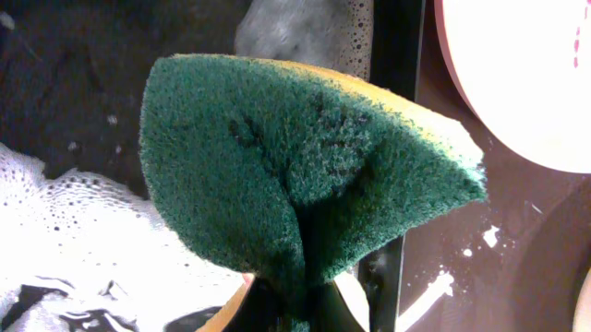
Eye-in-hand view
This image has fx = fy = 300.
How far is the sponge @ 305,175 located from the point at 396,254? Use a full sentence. Going straight from the sponge @ 305,175 to the point at 396,254 covers 95 mm.
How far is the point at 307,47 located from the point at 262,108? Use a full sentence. Going straight from the point at 307,47 to the point at 262,108 covers 74 mm.
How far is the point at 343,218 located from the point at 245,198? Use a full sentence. Going straight from the point at 343,218 to the point at 245,198 covers 24 mm.
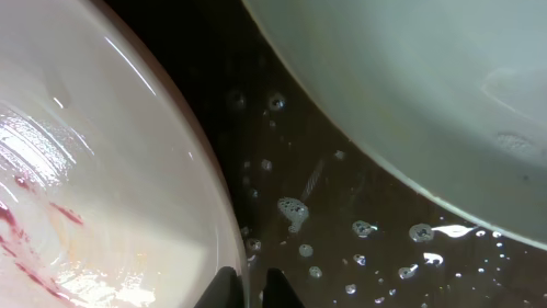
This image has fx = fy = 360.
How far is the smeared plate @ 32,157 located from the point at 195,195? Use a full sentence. Going straight from the smeared plate @ 32,157 to the point at 195,195 covers 50 mm.
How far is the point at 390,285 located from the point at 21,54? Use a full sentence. Going straight from the point at 390,285 to the point at 21,54 covers 118 mm.
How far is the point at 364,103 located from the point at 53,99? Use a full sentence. Going straight from the point at 364,103 to the point at 53,99 covers 77 mm.
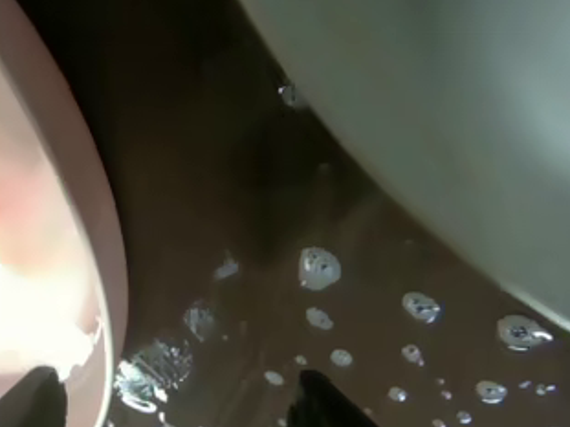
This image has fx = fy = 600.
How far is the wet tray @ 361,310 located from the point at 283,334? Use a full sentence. Going straight from the wet tray @ 361,310 to the point at 283,334 covers 19 mm.
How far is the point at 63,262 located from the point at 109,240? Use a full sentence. Going straight from the point at 63,262 to the point at 109,240 covers 23 mm.
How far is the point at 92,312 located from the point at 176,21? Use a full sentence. Going straight from the point at 92,312 to the point at 176,21 covers 73 mm.
